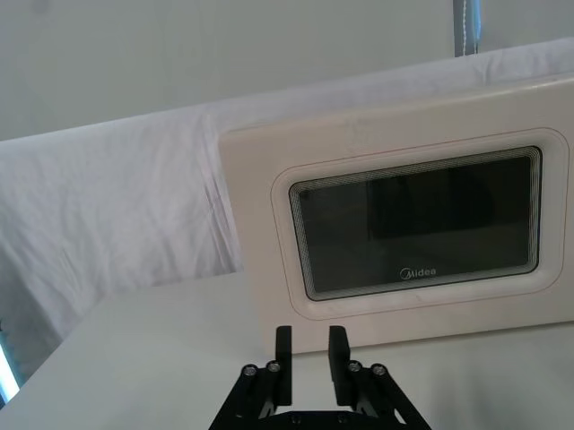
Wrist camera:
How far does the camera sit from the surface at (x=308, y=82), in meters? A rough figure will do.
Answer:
0.88 m
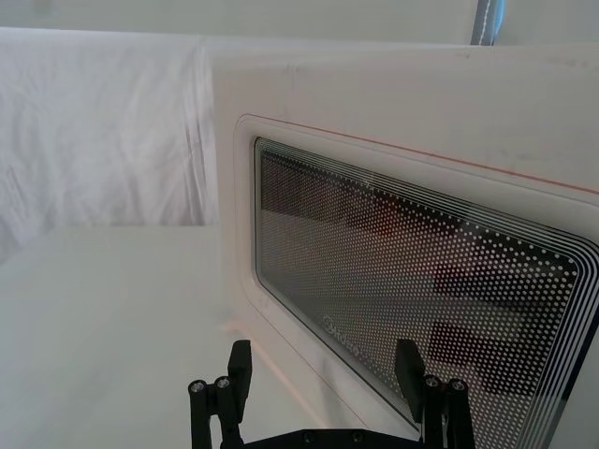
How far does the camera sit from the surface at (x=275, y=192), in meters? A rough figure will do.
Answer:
0.28 m
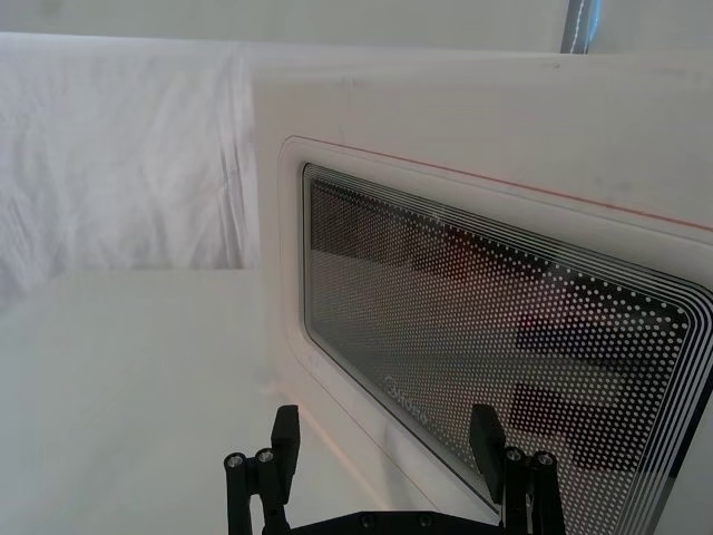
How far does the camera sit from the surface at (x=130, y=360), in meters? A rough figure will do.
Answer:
0.44 m
